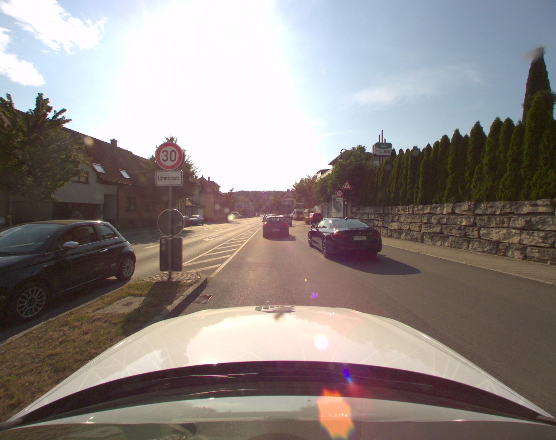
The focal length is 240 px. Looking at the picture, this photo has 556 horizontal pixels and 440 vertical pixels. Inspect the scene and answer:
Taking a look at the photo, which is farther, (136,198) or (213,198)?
(213,198)

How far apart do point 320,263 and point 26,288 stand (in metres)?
6.47

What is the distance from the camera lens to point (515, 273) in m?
5.90

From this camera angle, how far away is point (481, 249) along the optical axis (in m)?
8.94

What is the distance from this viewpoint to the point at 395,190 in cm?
1515

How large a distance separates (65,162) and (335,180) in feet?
68.5

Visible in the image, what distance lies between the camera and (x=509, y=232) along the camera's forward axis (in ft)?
26.7

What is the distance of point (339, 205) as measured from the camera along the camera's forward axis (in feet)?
78.5

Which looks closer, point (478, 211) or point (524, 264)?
point (524, 264)

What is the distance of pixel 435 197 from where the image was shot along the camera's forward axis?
11993mm

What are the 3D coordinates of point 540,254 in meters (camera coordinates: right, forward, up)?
(7.40, 7.11, -0.96)

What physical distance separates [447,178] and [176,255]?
41.1 ft

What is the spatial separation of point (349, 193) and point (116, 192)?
23792mm

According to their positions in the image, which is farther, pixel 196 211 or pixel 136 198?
pixel 196 211

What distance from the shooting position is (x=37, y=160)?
13919mm

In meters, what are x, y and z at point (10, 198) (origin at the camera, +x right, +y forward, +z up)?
(-17.84, 15.61, 1.41)

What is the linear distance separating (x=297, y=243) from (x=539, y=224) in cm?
851

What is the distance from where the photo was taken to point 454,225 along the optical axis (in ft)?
33.8

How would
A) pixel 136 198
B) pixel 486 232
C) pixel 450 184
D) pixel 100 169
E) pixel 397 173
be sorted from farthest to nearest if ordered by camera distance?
pixel 136 198 > pixel 100 169 > pixel 397 173 > pixel 450 184 > pixel 486 232

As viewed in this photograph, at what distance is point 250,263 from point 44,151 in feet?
46.8

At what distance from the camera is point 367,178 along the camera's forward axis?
19.5 m

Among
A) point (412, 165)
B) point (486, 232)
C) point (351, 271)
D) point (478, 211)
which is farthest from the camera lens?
point (412, 165)

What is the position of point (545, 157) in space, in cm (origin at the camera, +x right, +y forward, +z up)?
(828, 774, 192)
